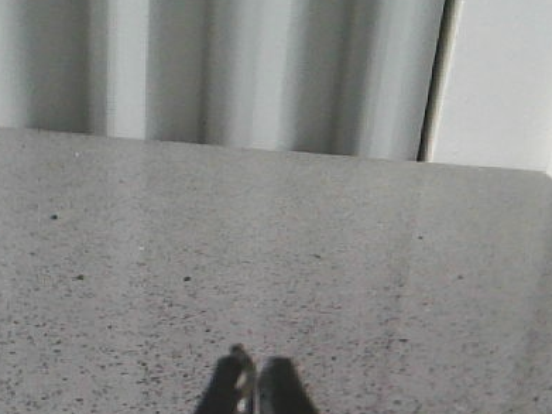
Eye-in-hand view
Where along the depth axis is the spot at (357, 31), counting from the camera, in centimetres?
Approximately 66.7 cm.
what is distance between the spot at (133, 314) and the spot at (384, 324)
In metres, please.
~0.135 m
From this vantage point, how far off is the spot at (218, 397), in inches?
Estimated at 3.8 in.
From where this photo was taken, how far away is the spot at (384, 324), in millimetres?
Roughly 375 mm from the viewpoint.
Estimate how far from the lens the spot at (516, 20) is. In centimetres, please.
I'd say 64.2 cm.
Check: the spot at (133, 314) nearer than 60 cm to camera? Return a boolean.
true
